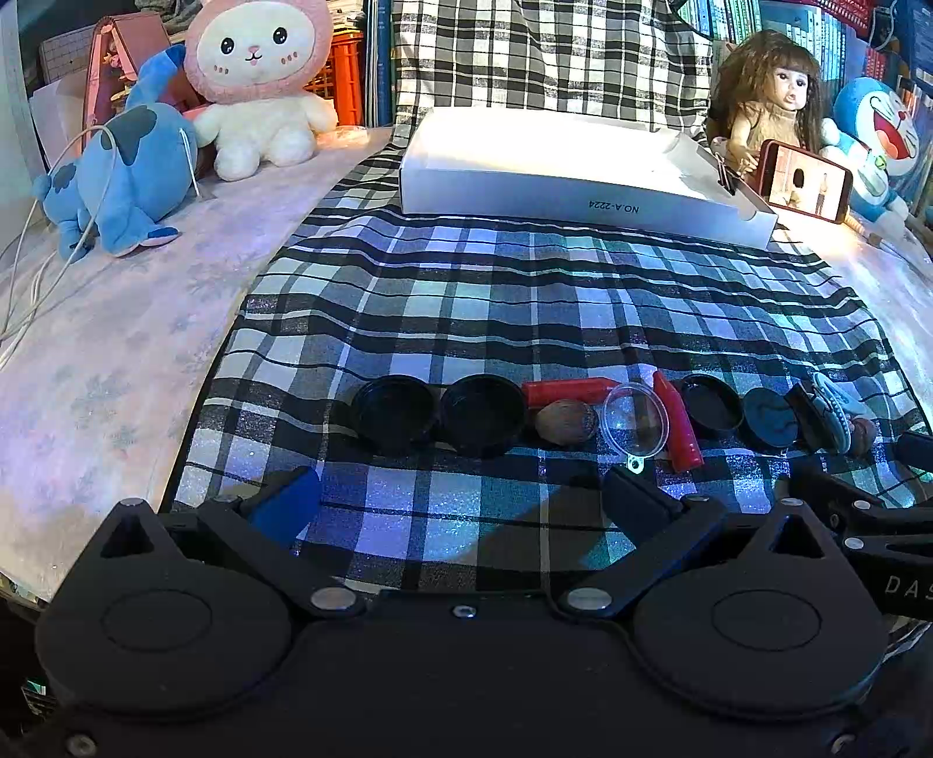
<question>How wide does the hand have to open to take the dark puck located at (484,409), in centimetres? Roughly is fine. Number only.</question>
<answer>3</answer>
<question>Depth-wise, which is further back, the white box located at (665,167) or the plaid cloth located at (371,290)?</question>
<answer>white box</answer>
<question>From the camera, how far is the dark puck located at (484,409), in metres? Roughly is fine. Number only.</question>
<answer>0.17</answer>
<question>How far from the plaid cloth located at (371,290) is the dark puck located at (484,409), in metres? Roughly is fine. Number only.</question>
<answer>0.11</answer>
